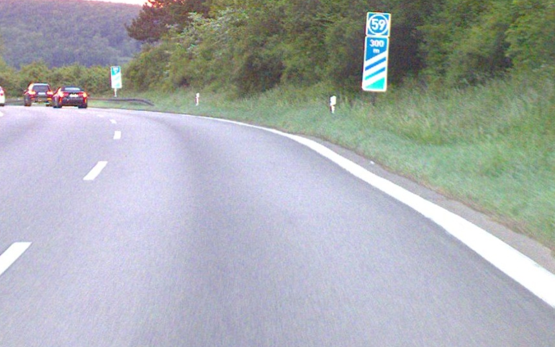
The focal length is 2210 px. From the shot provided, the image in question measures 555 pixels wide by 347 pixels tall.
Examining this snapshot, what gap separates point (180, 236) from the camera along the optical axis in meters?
19.8

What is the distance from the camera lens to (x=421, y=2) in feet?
225

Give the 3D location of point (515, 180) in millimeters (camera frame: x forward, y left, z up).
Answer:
(24191, -2609, -79)

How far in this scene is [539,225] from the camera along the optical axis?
803 inches

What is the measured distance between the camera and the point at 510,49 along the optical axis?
52.8 metres

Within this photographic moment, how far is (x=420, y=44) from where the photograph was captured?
72.9 metres

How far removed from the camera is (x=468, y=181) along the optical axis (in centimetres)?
2651

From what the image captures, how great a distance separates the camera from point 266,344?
1235cm

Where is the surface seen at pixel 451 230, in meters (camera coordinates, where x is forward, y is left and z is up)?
(20.18, -1.59, -0.52)

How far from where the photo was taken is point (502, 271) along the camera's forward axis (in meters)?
16.5

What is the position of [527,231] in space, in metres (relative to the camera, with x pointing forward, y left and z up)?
(20.27, -2.29, -0.53)

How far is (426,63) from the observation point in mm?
72480
